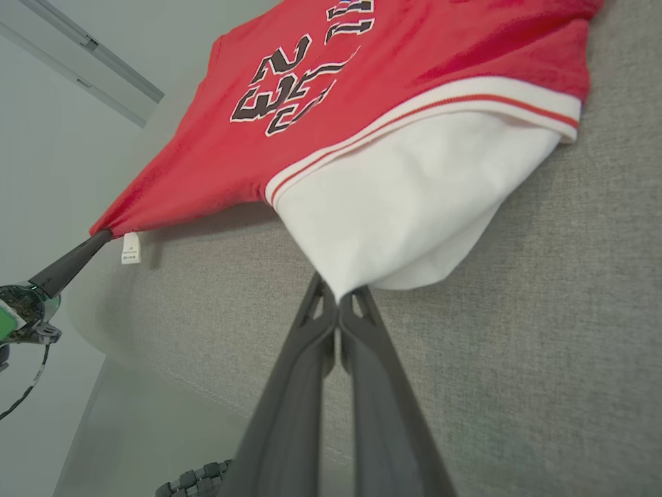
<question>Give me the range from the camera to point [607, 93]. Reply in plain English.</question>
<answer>That's 12.3 cm.</answer>
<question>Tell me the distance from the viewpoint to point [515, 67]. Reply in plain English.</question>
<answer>It's 13.0 cm away.</answer>
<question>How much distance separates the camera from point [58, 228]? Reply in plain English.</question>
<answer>85.0 cm or so.</answer>
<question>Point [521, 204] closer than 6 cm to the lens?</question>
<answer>Nope.</answer>
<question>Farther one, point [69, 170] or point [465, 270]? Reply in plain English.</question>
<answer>Point [69, 170] is farther.</answer>
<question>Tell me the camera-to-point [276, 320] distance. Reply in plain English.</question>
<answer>About 20.4 cm from the camera.</answer>
